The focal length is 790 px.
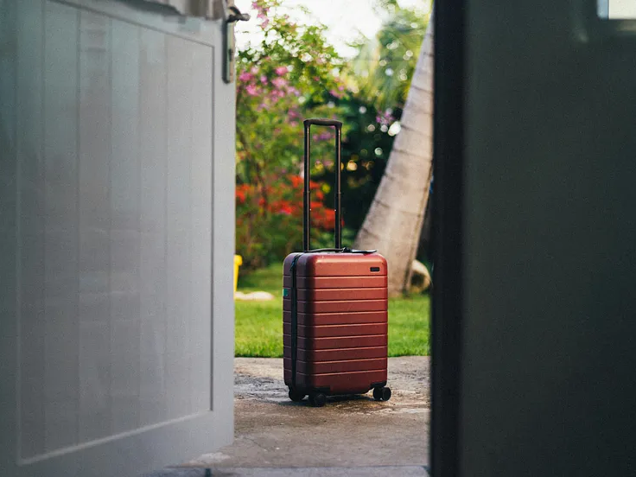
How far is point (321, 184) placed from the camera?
13.7 metres

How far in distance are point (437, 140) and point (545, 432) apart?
30.0 inches

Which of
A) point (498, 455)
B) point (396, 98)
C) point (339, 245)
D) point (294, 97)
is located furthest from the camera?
point (396, 98)

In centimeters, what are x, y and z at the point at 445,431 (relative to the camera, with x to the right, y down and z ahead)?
(31, 47, 192)

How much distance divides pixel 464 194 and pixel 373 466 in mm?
1477

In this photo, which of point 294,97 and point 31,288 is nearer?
point 31,288

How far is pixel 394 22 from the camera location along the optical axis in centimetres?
1658

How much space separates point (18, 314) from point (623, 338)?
66.9 inches

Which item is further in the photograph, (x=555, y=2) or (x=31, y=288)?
(x=31, y=288)

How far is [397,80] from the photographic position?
15557mm

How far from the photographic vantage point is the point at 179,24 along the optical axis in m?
2.92

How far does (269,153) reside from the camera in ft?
38.1

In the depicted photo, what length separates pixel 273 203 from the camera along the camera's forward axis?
12.0 metres

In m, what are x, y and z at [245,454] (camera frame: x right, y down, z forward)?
(-0.29, 0.87, 3.18)

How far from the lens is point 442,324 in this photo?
1.92m

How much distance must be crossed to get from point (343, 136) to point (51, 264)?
40.7ft

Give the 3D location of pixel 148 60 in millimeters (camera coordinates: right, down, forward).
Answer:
(-604, -632, 2824)

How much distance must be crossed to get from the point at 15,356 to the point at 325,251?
2163 mm

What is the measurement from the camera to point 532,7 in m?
1.92

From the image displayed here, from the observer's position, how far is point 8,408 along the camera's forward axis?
2.34 m

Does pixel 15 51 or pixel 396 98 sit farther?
pixel 396 98

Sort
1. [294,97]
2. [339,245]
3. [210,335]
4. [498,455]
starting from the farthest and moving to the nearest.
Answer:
1. [294,97]
2. [339,245]
3. [210,335]
4. [498,455]

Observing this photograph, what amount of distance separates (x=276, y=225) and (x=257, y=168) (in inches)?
39.6
